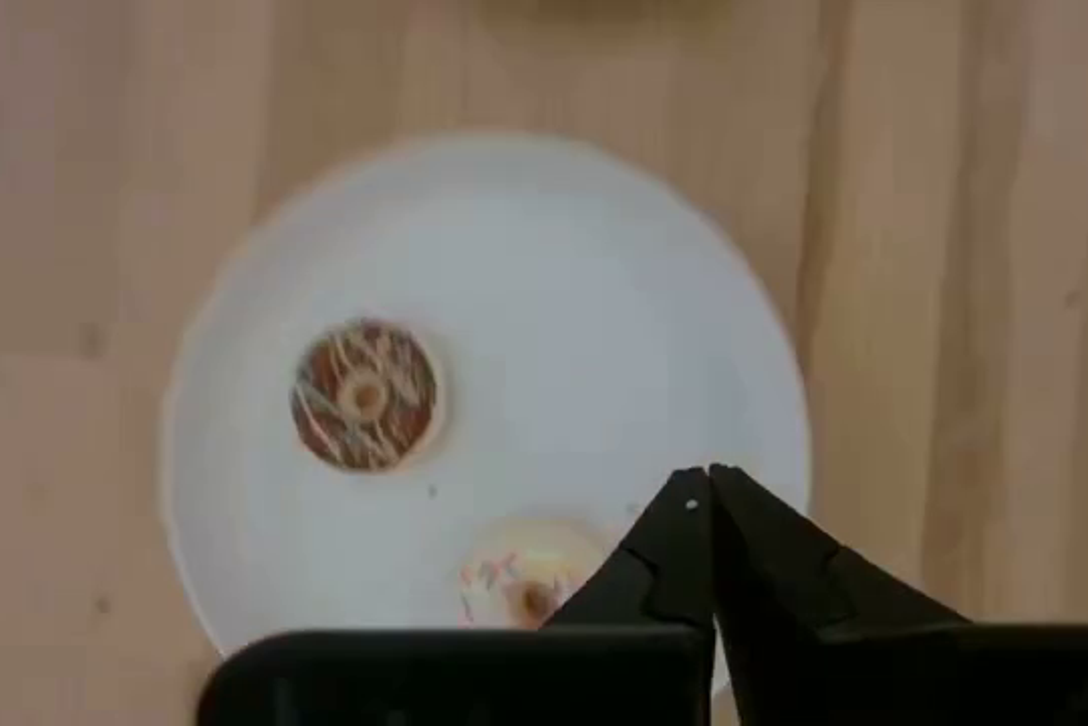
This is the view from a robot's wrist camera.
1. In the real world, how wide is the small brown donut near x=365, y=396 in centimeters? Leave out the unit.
4.5
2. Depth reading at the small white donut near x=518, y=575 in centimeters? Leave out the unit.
20.7
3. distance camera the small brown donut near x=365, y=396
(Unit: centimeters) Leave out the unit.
20.0
